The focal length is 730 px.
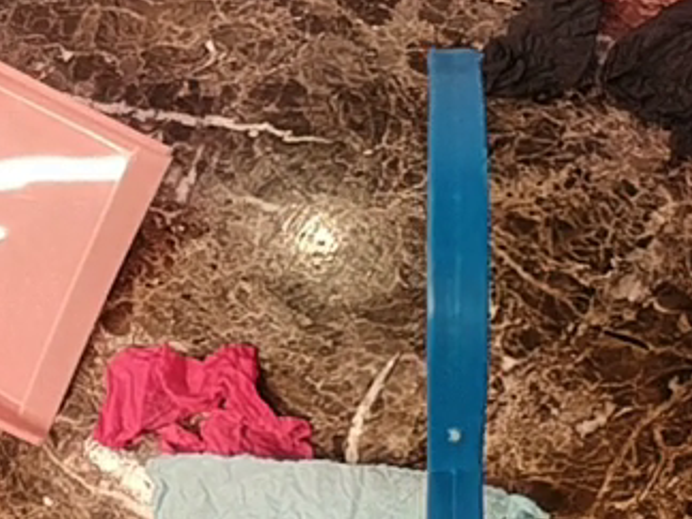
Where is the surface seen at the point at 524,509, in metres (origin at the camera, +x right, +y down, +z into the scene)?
(0.057, 0.084, 0.229)

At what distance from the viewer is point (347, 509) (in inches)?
9.48

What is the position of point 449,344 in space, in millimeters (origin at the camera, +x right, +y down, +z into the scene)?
(13, 11, 89)

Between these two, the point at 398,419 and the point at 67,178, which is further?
the point at 67,178

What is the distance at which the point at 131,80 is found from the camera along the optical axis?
1.159 ft

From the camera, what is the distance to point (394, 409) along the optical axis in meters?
0.265

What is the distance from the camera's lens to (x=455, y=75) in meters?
0.102

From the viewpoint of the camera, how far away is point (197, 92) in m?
0.337

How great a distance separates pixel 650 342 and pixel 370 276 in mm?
108

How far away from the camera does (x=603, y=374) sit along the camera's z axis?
24.6 cm

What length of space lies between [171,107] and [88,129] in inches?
2.66

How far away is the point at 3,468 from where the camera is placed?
1.014 ft

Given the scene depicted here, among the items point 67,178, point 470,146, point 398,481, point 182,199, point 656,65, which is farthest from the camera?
point 182,199

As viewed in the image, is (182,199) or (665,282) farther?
(182,199)

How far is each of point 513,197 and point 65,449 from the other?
21.9cm

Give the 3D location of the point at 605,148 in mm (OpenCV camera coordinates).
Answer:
(100, -43, 269)

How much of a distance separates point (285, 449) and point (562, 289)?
11.7 cm

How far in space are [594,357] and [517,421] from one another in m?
0.036

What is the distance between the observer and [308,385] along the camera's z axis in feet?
0.910

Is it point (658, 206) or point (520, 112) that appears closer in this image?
point (658, 206)

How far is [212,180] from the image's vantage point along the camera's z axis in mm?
319

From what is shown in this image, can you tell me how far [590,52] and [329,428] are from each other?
0.178 metres

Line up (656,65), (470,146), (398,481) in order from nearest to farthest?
(470,146), (398,481), (656,65)
